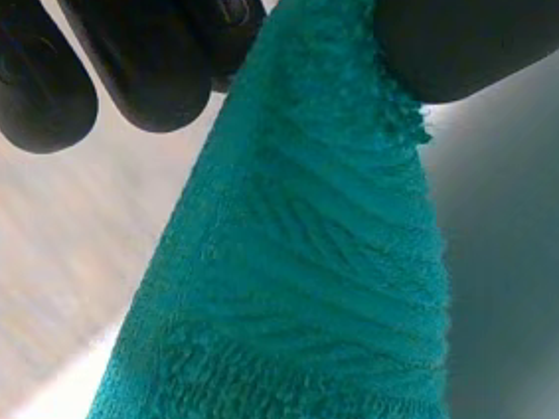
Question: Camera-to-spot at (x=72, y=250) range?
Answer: 67 centimetres or so.

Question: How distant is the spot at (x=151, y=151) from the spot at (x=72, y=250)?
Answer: It comes to 11 centimetres.

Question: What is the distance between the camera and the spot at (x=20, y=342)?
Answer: I'd say 67 centimetres.

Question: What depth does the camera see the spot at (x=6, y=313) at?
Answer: About 66 centimetres from the camera.

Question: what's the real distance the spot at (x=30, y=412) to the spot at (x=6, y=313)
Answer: About 9 centimetres.

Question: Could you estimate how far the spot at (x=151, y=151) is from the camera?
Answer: 67 centimetres.

